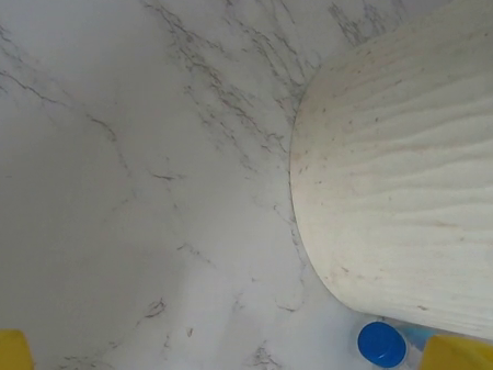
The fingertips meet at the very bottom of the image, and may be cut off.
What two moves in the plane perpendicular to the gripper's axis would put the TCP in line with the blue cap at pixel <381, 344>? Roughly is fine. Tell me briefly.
The gripper should go 11 centimetres right and 16 centimetres down.
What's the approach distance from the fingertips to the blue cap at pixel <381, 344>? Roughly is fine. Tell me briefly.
Close to 16 centimetres.
